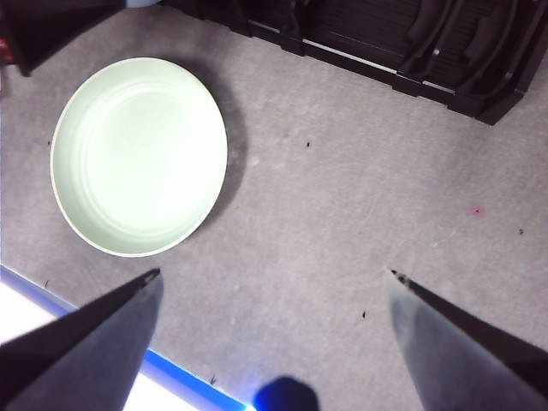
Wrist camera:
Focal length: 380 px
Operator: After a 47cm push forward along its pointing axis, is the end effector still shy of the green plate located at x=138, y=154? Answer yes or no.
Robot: No
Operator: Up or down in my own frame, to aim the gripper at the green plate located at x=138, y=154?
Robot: down
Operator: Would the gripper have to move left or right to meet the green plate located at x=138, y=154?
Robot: left
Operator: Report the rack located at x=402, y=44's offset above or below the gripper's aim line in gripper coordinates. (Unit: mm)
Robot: up 81
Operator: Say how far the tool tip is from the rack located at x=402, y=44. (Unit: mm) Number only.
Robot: 292
